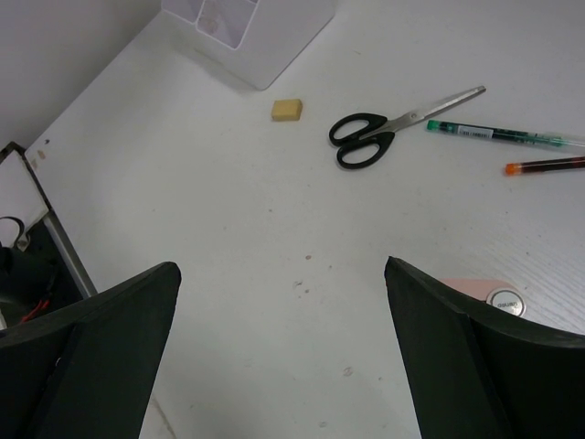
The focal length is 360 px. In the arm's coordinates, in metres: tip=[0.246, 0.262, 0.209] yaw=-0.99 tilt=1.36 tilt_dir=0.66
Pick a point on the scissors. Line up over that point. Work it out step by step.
Scissors: at (380, 130)
Where the gripper would land: (366, 337)
Error right in the image: about 0.037 m
Error up in the image: about 0.199 m
Image right, in the arm's axes = (cos(yaw), sin(yaw)) = (cos(-0.99), sin(-0.99)) = (0.549, -0.836)
Image up, in the arm's axes = (-sin(yaw), cos(yaw)) = (0.836, 0.549)
Move = error right * image right + error up * image up = 0.037 * (0.549, -0.836) + 0.199 * (0.836, 0.549) = (0.187, 0.078) m
Goal = tip + move = (0.246, 0.262) + (0.187, 0.078) = (0.433, 0.340) m
Length of the move = sqrt(0.187^2 + 0.078^2) = 0.203 m
Lined up already (within 0.02 m)? 0.203 >= 0.02, so no
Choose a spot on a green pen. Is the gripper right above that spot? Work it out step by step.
Green pen: at (563, 144)
Where the gripper would land: (366, 337)
Error right in the image: about 0.184 m
Error up in the image: about 0.142 m
Image right, in the arm's axes = (cos(yaw), sin(yaw)) = (cos(-0.99), sin(-0.99)) = (0.549, -0.836)
Image up, in the arm's axes = (-sin(yaw), cos(yaw)) = (0.836, 0.549)
Move = error right * image right + error up * image up = 0.184 * (0.549, -0.836) + 0.142 * (0.836, 0.549) = (0.220, -0.076) m
Goal = tip + move = (0.246, 0.262) + (0.220, -0.076) = (0.466, 0.186) m
Length of the move = sqrt(0.220^2 + (-0.076)^2) = 0.233 m
Lined up (within 0.02 m)? 0.233 >= 0.02, so no
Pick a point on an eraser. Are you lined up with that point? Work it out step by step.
Eraser: at (285, 110)
Where the gripper would land: (366, 337)
Error right in the image: about -0.063 m
Error up in the image: about 0.254 m
Image right, in the arm's axes = (cos(yaw), sin(yaw)) = (cos(-0.99), sin(-0.99)) = (0.549, -0.836)
Image up, in the arm's axes = (-sin(yaw), cos(yaw)) = (0.836, 0.549)
Move = error right * image right + error up * image up = -0.063 * (0.549, -0.836) + 0.254 * (0.836, 0.549) = (0.178, 0.192) m
Goal = tip + move = (0.246, 0.262) + (0.178, 0.192) = (0.424, 0.454) m
Length of the move = sqrt(0.178^2 + 0.192^2) = 0.262 m
Lined up (within 0.02 m)? 0.262 >= 0.02, so no
